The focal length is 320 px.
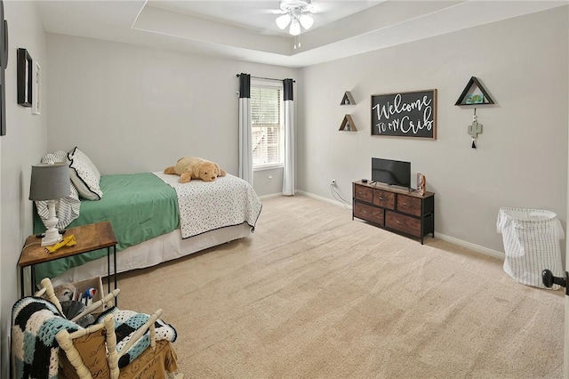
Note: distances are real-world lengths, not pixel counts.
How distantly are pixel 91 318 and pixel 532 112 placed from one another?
3.96 m

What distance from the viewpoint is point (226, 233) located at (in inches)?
146

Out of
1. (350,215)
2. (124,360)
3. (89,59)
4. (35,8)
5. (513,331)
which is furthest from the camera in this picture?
(350,215)

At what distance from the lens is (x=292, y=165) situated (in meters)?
6.05

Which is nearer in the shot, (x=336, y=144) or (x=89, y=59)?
(x=89, y=59)

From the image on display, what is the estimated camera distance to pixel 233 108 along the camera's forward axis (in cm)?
529

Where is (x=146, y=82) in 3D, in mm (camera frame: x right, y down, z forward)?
(-1906, -1477, 4387)

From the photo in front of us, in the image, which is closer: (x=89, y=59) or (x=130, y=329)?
(x=130, y=329)

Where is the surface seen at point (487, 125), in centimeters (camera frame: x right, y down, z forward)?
(216, -68, 339)

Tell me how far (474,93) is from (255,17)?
8.89ft

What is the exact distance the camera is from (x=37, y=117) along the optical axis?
114 inches

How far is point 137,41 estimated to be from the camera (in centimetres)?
407

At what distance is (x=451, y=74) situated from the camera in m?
3.66

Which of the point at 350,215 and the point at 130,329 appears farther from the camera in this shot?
the point at 350,215

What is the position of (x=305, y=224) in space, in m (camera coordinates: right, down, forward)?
(0.30, 0.50, 4.52)

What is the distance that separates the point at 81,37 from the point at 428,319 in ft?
15.6

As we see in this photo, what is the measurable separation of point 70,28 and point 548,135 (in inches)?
199

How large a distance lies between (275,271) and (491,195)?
2462 millimetres

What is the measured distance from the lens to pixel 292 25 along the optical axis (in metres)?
3.62

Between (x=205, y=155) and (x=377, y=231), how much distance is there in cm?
287

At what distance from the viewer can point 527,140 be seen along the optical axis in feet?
10.2

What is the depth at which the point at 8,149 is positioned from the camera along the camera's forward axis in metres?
1.63

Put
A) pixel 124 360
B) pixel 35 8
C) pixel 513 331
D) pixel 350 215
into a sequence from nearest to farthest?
pixel 124 360
pixel 513 331
pixel 35 8
pixel 350 215
